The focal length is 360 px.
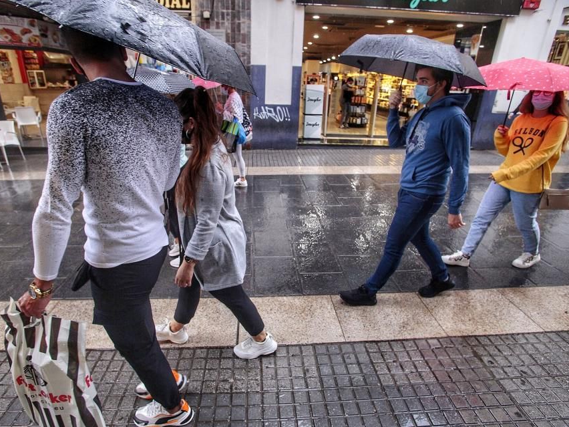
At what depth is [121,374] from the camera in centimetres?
234

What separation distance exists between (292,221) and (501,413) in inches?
124

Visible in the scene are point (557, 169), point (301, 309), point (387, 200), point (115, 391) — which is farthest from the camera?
point (557, 169)

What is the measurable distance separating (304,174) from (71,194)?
19.5ft

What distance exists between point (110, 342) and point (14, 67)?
1334 centimetres

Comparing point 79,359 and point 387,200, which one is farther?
point 387,200

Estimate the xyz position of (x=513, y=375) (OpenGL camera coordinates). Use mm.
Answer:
(1534, -1090, -2455)

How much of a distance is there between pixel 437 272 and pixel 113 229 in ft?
9.08

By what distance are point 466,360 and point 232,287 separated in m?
1.77

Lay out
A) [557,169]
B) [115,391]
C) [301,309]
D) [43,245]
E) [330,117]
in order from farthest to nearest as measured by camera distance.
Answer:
[330,117] > [557,169] > [301,309] > [115,391] > [43,245]

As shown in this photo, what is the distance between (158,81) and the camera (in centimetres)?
351

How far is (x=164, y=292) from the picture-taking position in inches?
128

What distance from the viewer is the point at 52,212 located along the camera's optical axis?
4.14ft

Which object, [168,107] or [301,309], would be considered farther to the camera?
[301,309]

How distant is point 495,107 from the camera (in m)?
9.62

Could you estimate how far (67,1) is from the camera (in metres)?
1.20

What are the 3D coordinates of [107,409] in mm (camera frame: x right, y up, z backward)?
(-1047, -1154, -2100)

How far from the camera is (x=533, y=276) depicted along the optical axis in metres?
3.70

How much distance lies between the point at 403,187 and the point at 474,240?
144cm

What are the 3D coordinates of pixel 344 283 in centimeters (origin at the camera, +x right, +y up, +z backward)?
(58, -68, -349)

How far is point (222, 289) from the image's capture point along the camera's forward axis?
2.10 meters

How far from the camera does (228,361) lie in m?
2.49

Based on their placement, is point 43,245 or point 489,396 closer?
point 43,245
